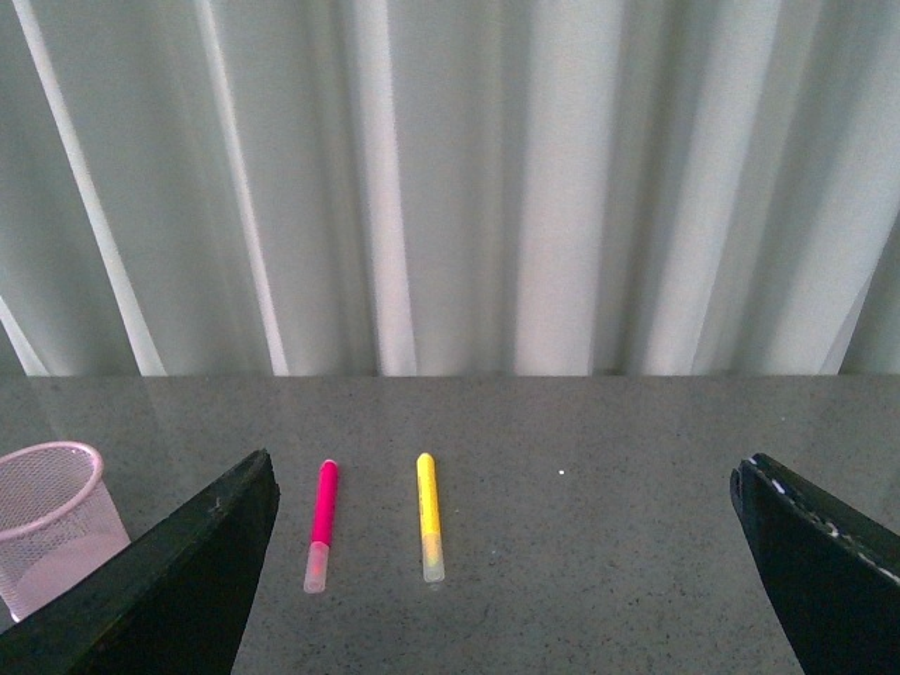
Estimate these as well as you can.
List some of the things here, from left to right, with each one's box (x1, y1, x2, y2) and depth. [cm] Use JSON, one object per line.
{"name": "pink mesh cup", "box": [0, 442, 129, 622], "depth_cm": 34.5}
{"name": "pink marker", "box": [304, 460, 339, 593], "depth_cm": 45.0}
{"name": "yellow marker", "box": [416, 453, 444, 582], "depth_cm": 43.4}

